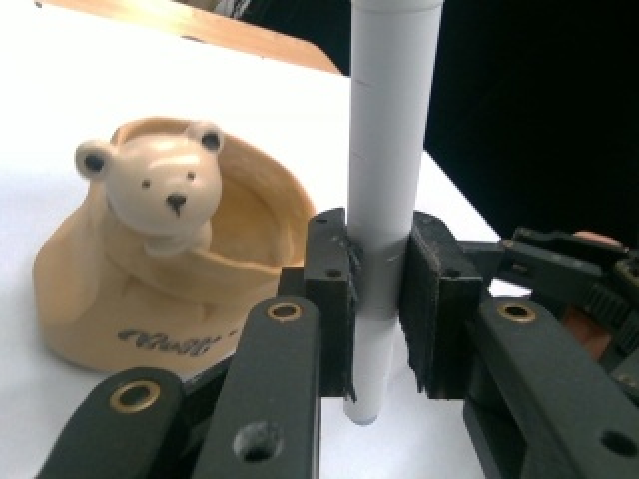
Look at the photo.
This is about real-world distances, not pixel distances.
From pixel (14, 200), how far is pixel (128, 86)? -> 12.7 centimetres
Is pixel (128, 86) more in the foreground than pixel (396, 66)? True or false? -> false
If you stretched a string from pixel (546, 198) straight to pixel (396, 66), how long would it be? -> 108.5 centimetres
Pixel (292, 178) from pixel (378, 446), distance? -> 13.9 centimetres
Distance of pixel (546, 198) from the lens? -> 101.6 centimetres
